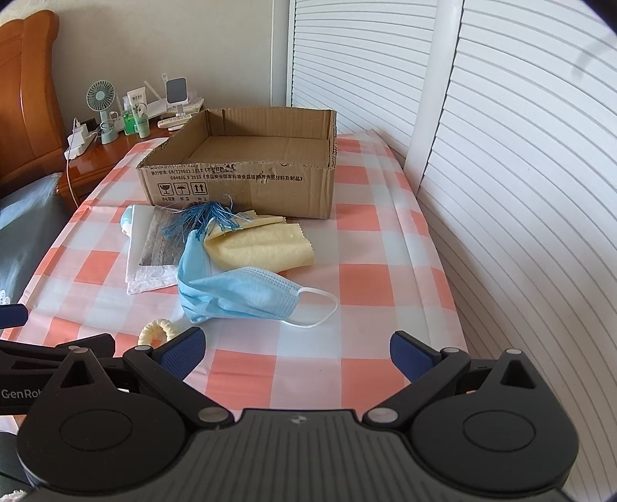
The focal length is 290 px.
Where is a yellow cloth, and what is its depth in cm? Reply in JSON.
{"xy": [268, 243], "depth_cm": 29.0}
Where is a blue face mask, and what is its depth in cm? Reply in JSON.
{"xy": [247, 292], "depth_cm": 22.9}
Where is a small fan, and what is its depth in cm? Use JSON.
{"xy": [101, 93], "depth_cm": 60.8}
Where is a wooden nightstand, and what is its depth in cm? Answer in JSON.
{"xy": [88, 170], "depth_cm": 59.7}
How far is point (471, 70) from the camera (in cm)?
27.9
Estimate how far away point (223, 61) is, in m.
0.848
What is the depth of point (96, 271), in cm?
30.3
